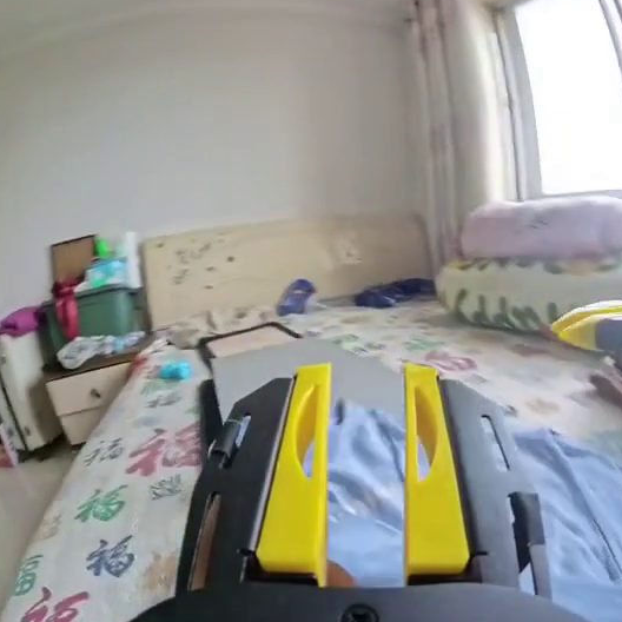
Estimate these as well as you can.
Would the point at (212, 171) be more than 20 ft from the camera in this shot? Nope.
Find the distance between the point at (374, 206) and the point at (556, 182). Answer in feet. 7.1 ft.
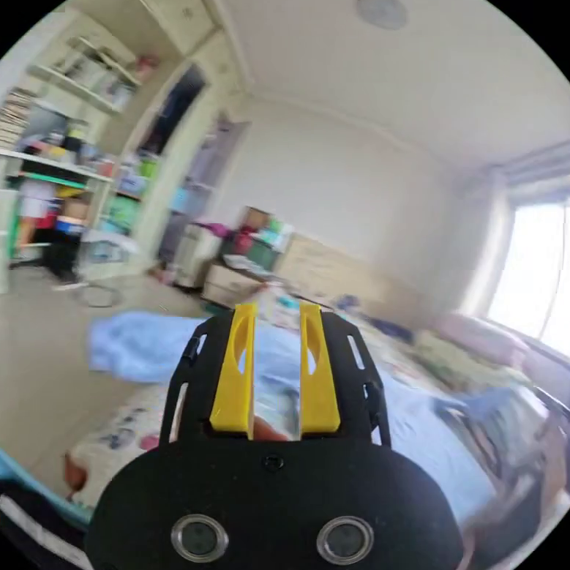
Would the point at (376, 257) be more than 30 ft from the camera in this shot? Nope.
Find the distance between the point at (445, 332) and the point at (378, 201). Answer in feet. 10.0 ft.
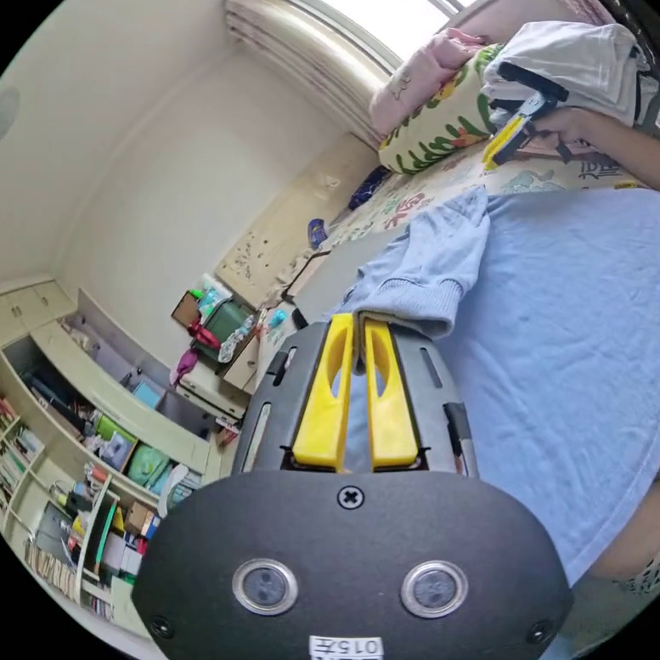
Would the point at (548, 372) be more than 2 ft from the camera in this shot? Nope.
Find the distance between the point at (548, 372) and the point at (166, 361). Answer in feet. 15.7 ft.
